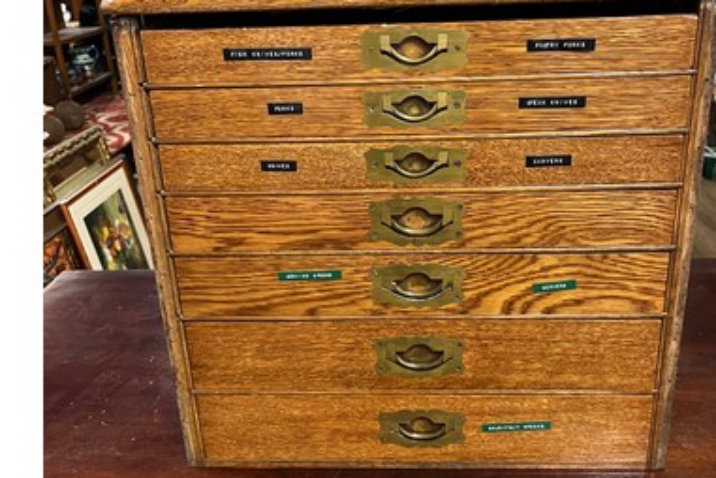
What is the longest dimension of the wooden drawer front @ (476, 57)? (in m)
About 0.45 metres, I think.
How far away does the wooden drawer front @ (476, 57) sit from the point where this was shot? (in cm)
81 centimetres.
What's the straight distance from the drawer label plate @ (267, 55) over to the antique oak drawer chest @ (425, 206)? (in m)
0.18 metres
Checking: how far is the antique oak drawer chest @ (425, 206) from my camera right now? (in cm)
Estimated at 86 centimetres.
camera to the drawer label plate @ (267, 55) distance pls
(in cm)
Roughly 82 centimetres from the viewpoint.
